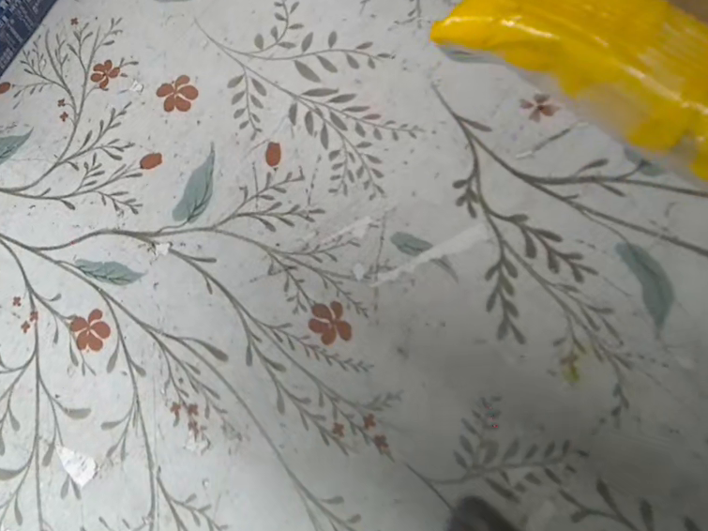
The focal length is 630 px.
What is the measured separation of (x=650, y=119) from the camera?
0.510ft

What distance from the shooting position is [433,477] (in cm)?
21.9

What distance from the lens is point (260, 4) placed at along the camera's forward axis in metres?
0.258

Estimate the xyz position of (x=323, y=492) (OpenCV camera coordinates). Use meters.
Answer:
(-0.012, 0.066, 0.216)

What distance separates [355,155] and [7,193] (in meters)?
0.143

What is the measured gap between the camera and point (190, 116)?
246 millimetres

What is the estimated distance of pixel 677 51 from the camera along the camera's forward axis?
151mm

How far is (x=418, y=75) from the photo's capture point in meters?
0.250

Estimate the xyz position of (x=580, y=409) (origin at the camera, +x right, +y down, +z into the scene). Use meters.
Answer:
(0.063, 0.038, 0.225)

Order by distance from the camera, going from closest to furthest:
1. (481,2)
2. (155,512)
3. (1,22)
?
(481,2) → (155,512) → (1,22)

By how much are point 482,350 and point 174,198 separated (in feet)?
0.383

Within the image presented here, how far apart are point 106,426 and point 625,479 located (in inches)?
6.28

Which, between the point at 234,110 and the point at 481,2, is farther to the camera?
the point at 234,110

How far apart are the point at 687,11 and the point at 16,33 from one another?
236mm

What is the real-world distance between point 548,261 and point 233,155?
0.368 ft

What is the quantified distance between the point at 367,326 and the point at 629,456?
78 mm

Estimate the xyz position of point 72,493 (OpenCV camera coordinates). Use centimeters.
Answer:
(-9.7, 7.5, 21.3)

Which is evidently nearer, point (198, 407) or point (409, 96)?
point (198, 407)

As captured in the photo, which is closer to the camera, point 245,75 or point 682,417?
point 682,417

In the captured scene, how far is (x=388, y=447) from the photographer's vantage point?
0.220 metres

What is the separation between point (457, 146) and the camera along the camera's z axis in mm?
244

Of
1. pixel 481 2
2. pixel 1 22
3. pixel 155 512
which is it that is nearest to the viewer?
pixel 481 2

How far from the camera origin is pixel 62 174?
0.240 m
